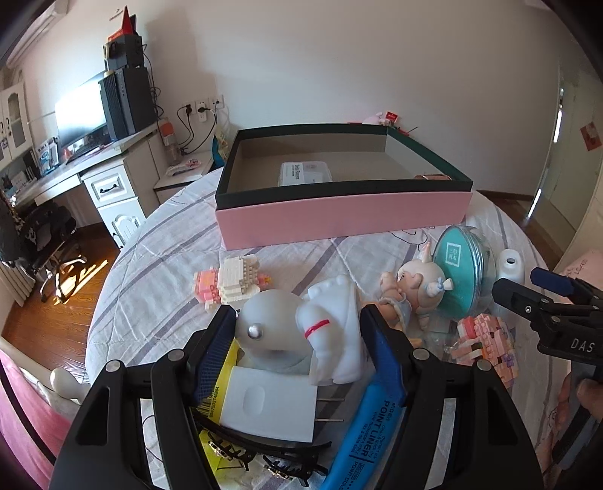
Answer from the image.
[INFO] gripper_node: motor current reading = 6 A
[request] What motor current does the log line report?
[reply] The log line reports a motor current of 6 A.
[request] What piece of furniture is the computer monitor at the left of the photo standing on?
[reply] A white desk
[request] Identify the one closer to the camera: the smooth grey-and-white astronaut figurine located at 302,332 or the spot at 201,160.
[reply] The smooth grey-and-white astronaut figurine located at 302,332.
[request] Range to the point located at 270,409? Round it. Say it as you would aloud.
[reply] Ten centimetres.
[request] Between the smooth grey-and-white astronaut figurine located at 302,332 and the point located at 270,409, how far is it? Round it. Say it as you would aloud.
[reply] Five centimetres.
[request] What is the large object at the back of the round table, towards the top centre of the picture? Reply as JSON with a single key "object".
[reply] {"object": "open pink box with a dark green rim"}
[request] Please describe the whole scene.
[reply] A round table with a pale striped cloth holds an assortment of small toys and household items, with black gripper jaws reaching in from the front. Behind the table are a plain light wall and, to the left, a computer desk with a black office chair on a wooden floor. A person's hand is partly visible at the right, near a second black gripper.
